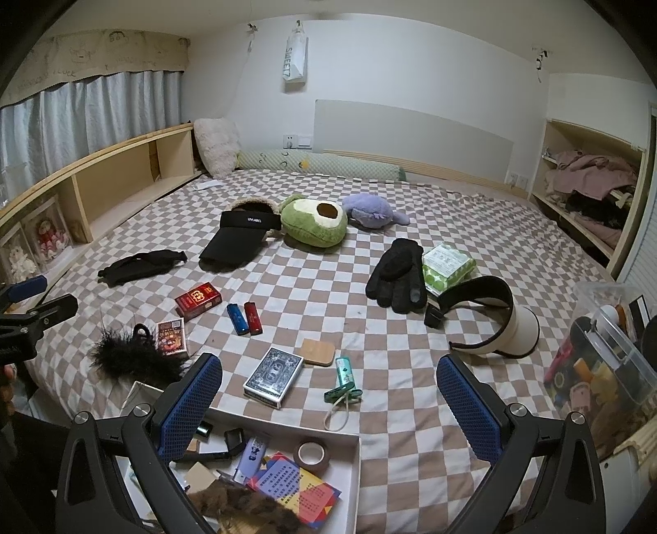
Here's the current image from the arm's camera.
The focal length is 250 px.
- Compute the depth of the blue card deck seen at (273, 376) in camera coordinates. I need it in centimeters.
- Its depth is about 33.7 centimeters.
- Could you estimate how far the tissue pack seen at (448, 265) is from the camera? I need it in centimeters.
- 53.4 centimeters from the camera.
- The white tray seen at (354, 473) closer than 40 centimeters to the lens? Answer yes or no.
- Yes
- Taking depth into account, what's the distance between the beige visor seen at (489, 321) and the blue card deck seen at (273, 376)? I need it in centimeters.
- About 43.6 centimeters, straight-line.
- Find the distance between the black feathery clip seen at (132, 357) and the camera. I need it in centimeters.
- 27.7 centimeters, roughly.
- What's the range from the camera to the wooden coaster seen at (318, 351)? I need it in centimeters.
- The depth is 39.2 centimeters.
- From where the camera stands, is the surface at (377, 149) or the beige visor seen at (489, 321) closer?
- The beige visor seen at (489, 321) sits closer.
